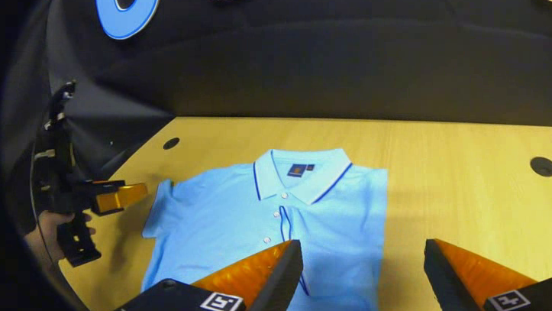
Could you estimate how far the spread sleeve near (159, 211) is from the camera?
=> 435 mm
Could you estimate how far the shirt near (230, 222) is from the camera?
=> 367 mm
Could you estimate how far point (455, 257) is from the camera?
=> 92 mm
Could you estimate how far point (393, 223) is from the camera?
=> 277 mm
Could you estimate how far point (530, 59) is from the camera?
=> 194 mm
